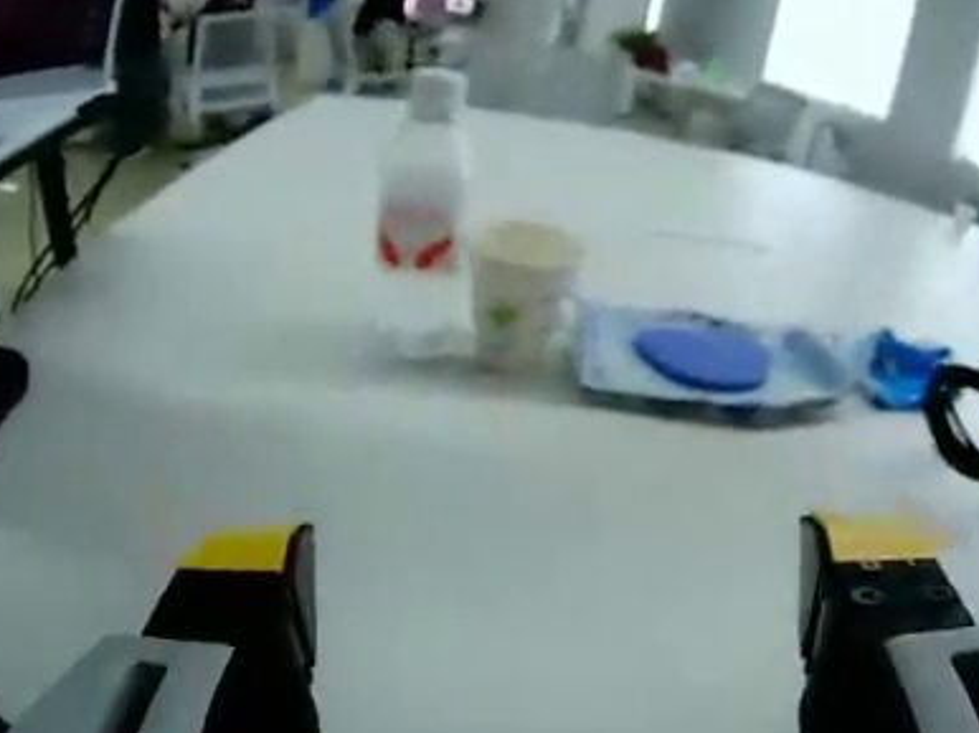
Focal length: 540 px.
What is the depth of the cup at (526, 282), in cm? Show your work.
True size ≈ 9.6 cm
Edge pixels: (526, 221), (526, 369)
Size in the image = 369 - 221 = 148 px
Distance from the camera = focal length * true size / size in the image = 540 * 9.6 / 148 = 35.0 cm
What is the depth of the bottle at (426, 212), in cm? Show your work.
True size ≈ 4.8 cm
Edge pixels: (379, 212), (463, 213)
Size in the image = sqrt((463 - 379)^2 + (213 - 212)^2) = 84 px
Distance from the camera = focal length * true size / size in the image = 540 * 4.8 / 84 = 30.9 cm
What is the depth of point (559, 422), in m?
0.314
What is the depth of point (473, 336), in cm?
35.3
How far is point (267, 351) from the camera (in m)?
0.318
